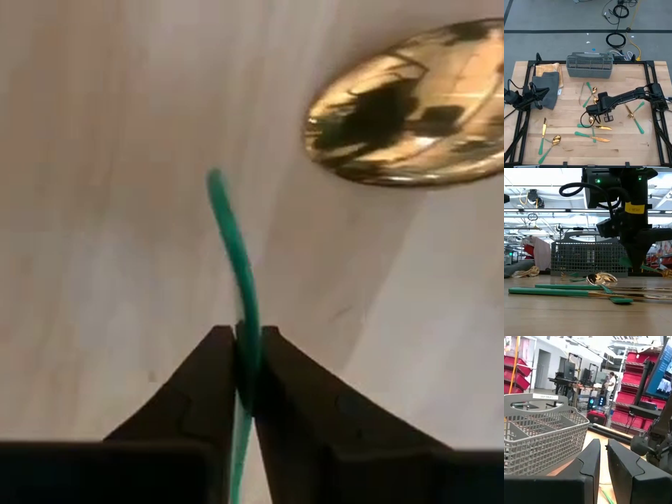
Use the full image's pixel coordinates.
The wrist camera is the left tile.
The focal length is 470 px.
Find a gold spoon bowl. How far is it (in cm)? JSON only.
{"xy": [443, 99], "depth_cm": 12.1}
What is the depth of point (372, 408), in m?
0.068
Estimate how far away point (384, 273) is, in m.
0.153
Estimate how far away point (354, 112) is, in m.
0.122
